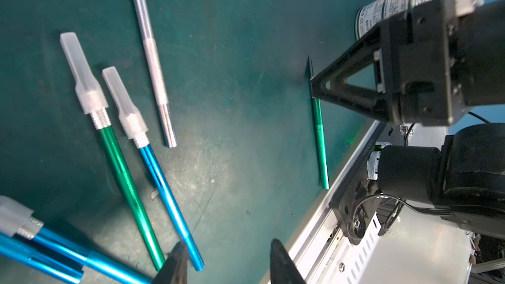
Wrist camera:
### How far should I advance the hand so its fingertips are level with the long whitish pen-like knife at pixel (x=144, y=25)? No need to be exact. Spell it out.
Three inches.

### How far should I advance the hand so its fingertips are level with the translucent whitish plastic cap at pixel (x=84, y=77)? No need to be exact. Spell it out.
Two inches.

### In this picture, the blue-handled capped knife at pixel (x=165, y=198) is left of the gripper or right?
Left.

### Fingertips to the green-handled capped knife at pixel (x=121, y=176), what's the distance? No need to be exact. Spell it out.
Three inches.

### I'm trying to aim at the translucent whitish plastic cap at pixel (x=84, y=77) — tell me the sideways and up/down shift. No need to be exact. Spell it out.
Left three inches; up two inches.

